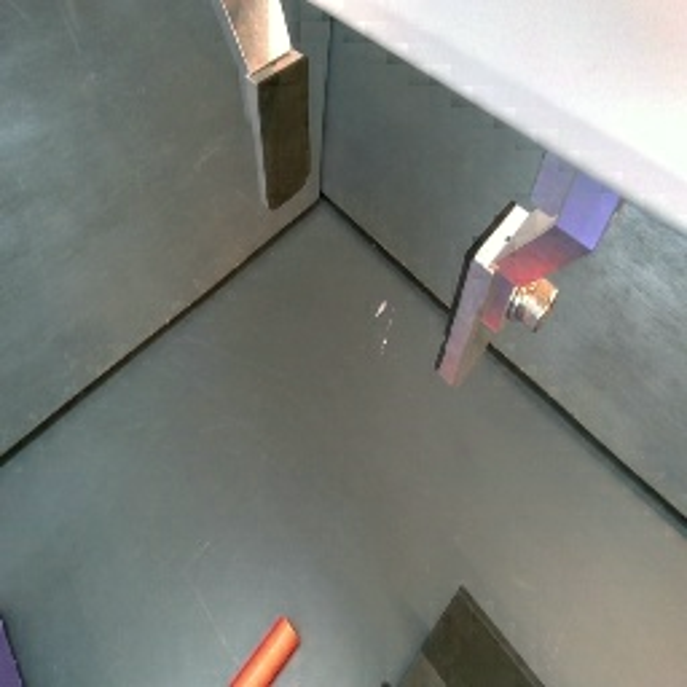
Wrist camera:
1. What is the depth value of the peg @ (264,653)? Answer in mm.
about 238 millimeters
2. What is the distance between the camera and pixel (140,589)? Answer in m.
about 0.270 meters
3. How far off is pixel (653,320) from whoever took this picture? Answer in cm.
about 29.5 centimeters
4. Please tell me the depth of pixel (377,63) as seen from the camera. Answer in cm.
about 40.6 centimeters
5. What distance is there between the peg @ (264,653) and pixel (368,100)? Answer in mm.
about 363 millimeters
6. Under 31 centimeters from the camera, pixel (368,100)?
nope
